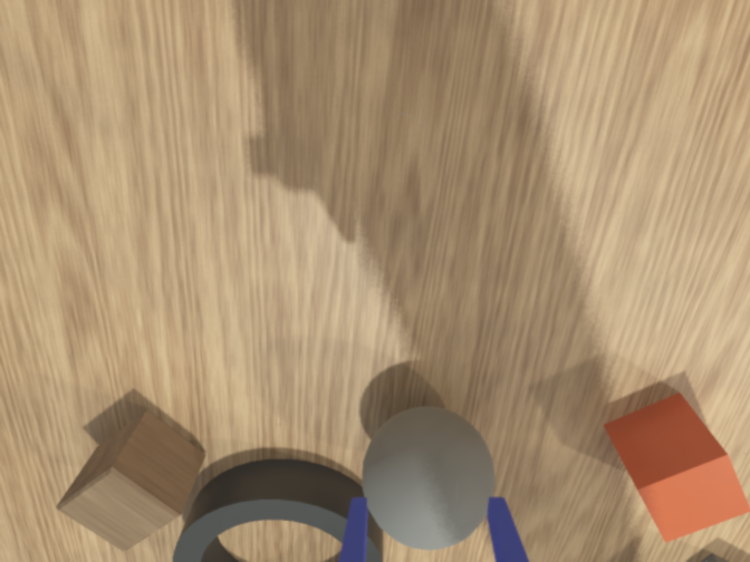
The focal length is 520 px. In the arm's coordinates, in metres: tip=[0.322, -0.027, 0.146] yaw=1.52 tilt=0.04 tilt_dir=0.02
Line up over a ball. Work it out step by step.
Ball: at (428, 477)
Where the gripper would land: (412, 310)
Offset right in the image: about 0.005 m
Offset up in the image: about -0.045 m
Image right, in the arm's axes = (cos(yaw), sin(yaw)) = (cos(1.52), sin(1.52)) = (0.051, 0.999)
Image up, in the arm's axes = (-sin(yaw), cos(yaw)) = (-0.999, 0.051)
Move = offset right * image right + offset up * image up = 0.005 * (0.051, 0.999) + (-0.045) * (-0.999, 0.051) = (0.045, 0.003) m
New position = tip + move = (0.322, -0.027) + (0.045, 0.003) = (0.367, -0.024) m
Length of the move = sqrt(0.045^2 + 0.003^2) = 0.045 m
Lined up already (within 0.02 m)? 0.045 >= 0.02, so no
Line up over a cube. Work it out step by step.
Cube: at (134, 482)
Where the gripper would land: (412, 310)
Offset right in the image: about -0.114 m
Offset up in the image: about -0.061 m
Image right, in the arm's axes = (cos(yaw), sin(yaw)) = (cos(1.52), sin(1.52)) = (0.051, 0.999)
Image up, in the arm's axes = (-sin(yaw), cos(yaw)) = (-0.999, 0.051)
Move = offset right * image right + offset up * image up = -0.114 * (0.051, 0.999) + (-0.061) * (-0.999, 0.051) = (0.055, -0.117) m
New position = tip + move = (0.322, -0.027) + (0.055, -0.117) = (0.377, -0.144) m
Length of the move = sqrt(0.055^2 + (-0.117)^2) = 0.129 m
Lined up already (within 0.02 m)? 0.129 >= 0.02, so no
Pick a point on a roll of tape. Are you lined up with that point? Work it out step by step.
Roll of tape: at (271, 498)
Where the gripper would land: (412, 310)
Offset right in the image: about -0.063 m
Offset up in the image: about -0.084 m
Image right, in the arm's axes = (cos(yaw), sin(yaw)) = (cos(1.52), sin(1.52)) = (0.051, 0.999)
Image up, in the arm's axes = (-sin(yaw), cos(yaw)) = (-0.999, 0.051)
Move = offset right * image right + offset up * image up = -0.063 * (0.051, 0.999) + (-0.084) * (-0.999, 0.051) = (0.081, -0.067) m
New position = tip + move = (0.322, -0.027) + (0.081, -0.067) = (0.403, -0.094) m
Length of the move = sqrt(0.081^2 + (-0.067)^2) = 0.105 m
Lined up (within 0.02 m)? 0.105 >= 0.02, so no
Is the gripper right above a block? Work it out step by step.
Block: at (678, 467)
Where the gripper would land: (412, 310)
Offset right in the image: about 0.110 m
Offset up in the image: about -0.054 m
Image right, in the arm's axes = (cos(yaw), sin(yaw)) = (cos(1.52), sin(1.52)) = (0.051, 0.999)
Image up, in the arm's axes = (-sin(yaw), cos(yaw)) = (-0.999, 0.051)
Move = offset right * image right + offset up * image up = 0.110 * (0.051, 0.999) + (-0.054) * (-0.999, 0.051) = (0.060, 0.107) m
New position = tip + move = (0.322, -0.027) + (0.060, 0.107) = (0.382, 0.080) m
Length of the move = sqrt(0.060^2 + 0.107^2) = 0.123 m
Lined up (within 0.02 m)? 0.123 >= 0.02, so no
